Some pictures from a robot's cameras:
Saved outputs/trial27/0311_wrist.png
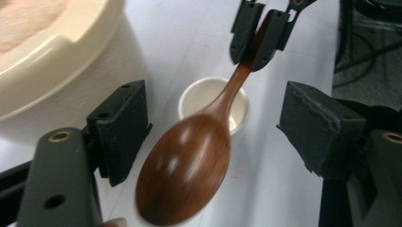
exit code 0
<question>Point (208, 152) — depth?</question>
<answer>9.7 centimeters</answer>
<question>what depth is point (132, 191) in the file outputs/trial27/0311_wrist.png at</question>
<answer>22.4 centimeters</answer>
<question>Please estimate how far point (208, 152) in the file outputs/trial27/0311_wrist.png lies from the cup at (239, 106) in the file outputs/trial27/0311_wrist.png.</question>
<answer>10.4 centimeters</answer>
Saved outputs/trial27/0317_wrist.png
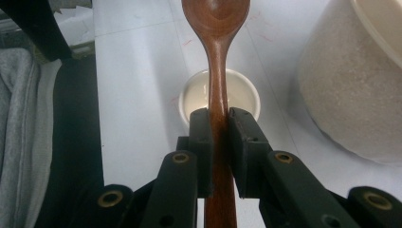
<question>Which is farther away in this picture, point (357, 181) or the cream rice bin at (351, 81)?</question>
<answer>point (357, 181)</answer>
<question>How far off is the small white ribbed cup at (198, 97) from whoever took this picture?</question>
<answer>17.8 centimeters</answer>
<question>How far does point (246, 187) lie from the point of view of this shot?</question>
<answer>7.8 centimeters</answer>
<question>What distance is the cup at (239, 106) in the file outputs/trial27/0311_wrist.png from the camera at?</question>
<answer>19.2 centimeters</answer>
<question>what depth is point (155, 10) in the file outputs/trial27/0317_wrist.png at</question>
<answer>28.6 centimeters</answer>
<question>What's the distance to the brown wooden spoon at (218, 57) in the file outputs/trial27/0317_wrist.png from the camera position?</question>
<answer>11.5 centimeters</answer>
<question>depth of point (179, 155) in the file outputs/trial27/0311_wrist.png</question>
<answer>9.4 centimeters</answer>
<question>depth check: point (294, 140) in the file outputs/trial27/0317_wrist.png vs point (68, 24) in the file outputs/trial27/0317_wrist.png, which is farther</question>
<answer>point (68, 24) in the file outputs/trial27/0317_wrist.png</answer>
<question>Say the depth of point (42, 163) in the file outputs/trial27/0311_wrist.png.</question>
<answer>6.1 centimeters</answer>
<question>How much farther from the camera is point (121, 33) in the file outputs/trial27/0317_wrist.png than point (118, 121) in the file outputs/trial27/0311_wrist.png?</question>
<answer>19.3 centimeters</answer>
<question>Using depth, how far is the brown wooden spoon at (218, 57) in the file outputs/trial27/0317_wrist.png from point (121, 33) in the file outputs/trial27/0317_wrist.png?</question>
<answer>20.8 centimeters</answer>
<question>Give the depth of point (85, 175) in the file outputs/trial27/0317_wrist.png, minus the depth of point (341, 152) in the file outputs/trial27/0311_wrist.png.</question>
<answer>19.2 centimeters</answer>
